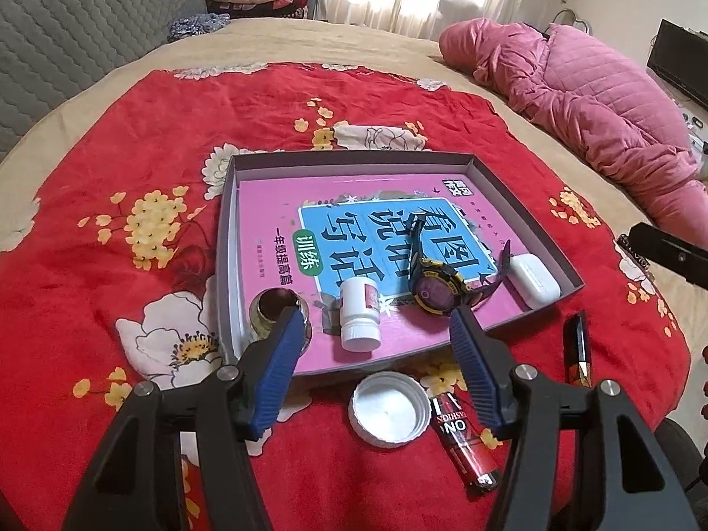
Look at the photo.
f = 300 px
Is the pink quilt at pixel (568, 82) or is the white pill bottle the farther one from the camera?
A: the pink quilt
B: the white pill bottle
A: the pink quilt
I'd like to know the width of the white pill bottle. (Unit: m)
0.025m
